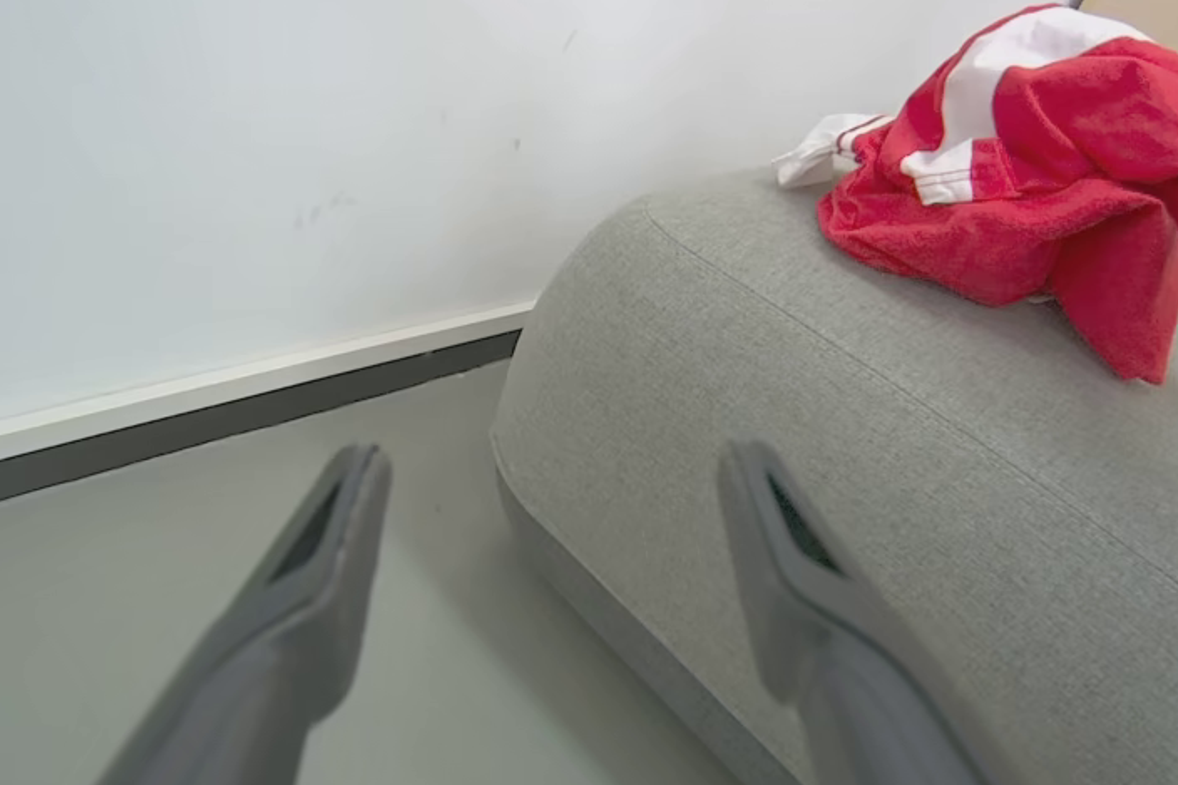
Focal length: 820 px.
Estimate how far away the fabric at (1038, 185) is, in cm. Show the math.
Real span ≈ 16.1 cm
Opposite edges: (986, 303), (1112, 20)
Apparent span = sqrt((1112 - 986)^2 + (303 - 20)^2) = 310 px
Depth = focal length * real span / apparent span = 820 * 16.1 / 310 = 42.6 cm
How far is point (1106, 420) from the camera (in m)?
0.395
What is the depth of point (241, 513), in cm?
64.2
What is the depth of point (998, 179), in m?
0.421
